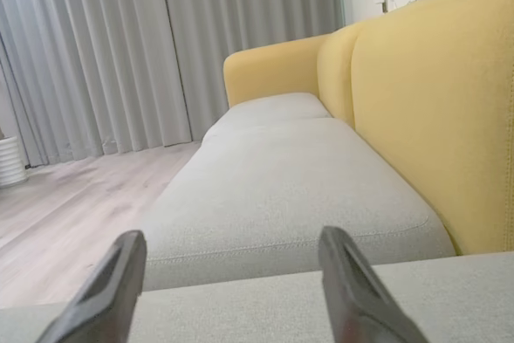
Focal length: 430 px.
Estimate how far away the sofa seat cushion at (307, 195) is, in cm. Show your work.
Actual size: about 50.6 cm
Endpoints: (146, 213), (407, 184)
Size in pixels = sqrt((407 - 146)^2 + (213 - 184)^2) = 263 px
Depth = focal length * actual size / size in pixels = 430 * 50.6 / 263 = 82.7 cm
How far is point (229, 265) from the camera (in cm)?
67.2
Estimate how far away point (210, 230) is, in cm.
72.3
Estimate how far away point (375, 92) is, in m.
1.17
